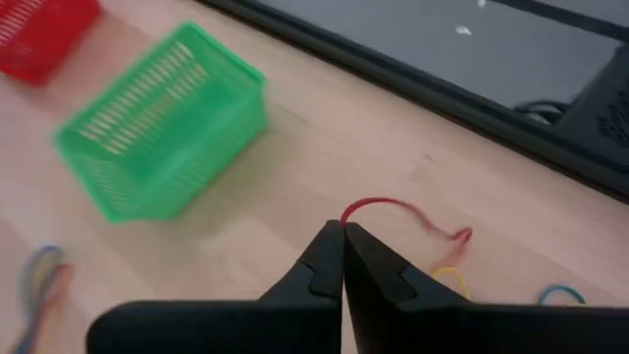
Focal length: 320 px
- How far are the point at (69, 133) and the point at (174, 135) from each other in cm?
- About 8.2 cm
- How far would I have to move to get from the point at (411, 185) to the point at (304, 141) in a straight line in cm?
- About 9.8 cm
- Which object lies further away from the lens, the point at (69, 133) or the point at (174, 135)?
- The point at (174, 135)
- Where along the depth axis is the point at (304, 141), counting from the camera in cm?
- About 28.1 cm
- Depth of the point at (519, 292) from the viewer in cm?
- About 21.1 cm
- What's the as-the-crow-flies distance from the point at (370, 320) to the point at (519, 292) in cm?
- About 18.9 cm
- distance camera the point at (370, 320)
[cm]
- About 7.5 cm
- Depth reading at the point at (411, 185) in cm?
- About 25.0 cm
